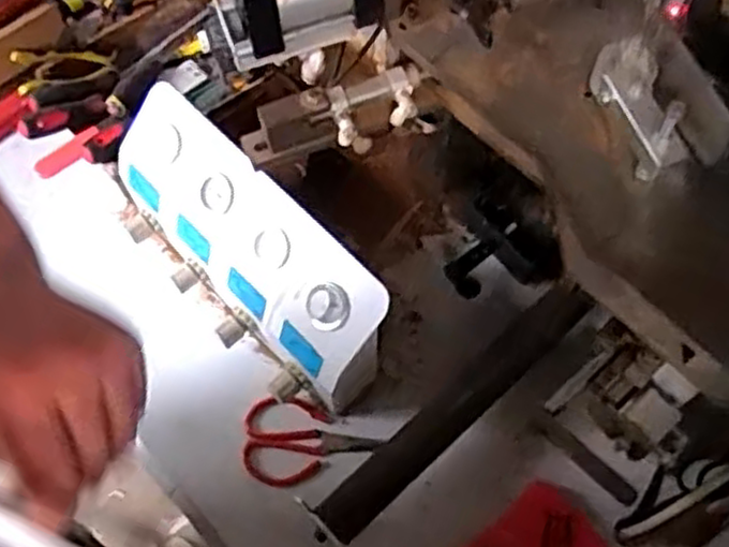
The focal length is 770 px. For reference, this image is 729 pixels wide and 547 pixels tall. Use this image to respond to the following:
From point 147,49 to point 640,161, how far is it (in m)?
0.702

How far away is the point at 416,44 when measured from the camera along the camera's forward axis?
681mm

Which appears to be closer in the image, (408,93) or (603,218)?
(603,218)

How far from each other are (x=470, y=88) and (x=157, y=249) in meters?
0.487

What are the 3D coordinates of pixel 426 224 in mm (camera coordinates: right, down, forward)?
(78, -62, 980)

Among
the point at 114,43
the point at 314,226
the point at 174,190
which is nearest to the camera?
the point at 314,226

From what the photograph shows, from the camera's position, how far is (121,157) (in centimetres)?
89.1

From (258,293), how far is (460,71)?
32.2 cm

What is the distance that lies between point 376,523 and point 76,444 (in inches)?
20.12

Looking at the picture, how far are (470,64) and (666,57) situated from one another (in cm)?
15.6

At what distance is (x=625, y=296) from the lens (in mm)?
585

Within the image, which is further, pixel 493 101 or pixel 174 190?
pixel 174 190

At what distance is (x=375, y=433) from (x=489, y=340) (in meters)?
0.167

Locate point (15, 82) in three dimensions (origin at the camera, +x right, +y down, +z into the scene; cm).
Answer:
(-43.8, -24.0, 96.7)

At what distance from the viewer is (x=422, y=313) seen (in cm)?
91.7

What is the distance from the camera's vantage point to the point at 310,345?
0.785m

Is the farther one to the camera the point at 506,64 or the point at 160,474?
the point at 160,474

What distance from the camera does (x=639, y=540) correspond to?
798 millimetres

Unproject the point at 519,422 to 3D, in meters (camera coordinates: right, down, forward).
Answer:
(0.165, 0.158, 0.825)

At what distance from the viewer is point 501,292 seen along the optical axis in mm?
912

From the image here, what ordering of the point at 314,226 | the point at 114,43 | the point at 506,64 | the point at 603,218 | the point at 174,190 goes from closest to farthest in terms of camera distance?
the point at 603,218 < the point at 506,64 < the point at 314,226 < the point at 174,190 < the point at 114,43

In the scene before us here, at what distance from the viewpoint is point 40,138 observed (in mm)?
943

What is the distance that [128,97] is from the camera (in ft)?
3.321
